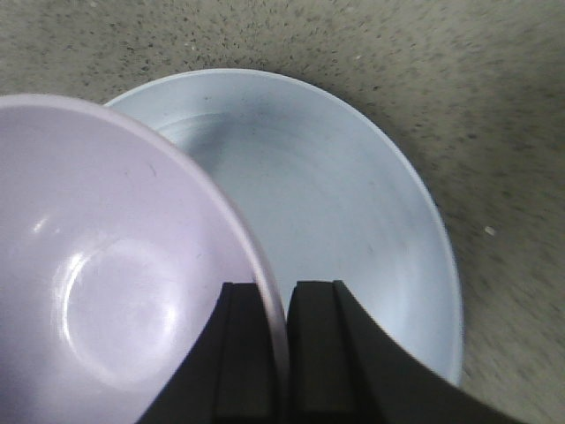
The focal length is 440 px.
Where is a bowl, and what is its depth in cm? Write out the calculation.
Location: (336, 207)
Edges: (204, 70), (461, 364)
Size in the image = √((461 - 204)² + (364 - 70)²) = 390 px
Actual size ≈ 17.9 cm
Depth = focal length · actual size / size in the image = 440 · 17.9 / 390 = 20.2 cm
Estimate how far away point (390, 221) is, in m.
0.212
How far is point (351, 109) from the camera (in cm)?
21.6
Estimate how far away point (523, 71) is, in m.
0.239
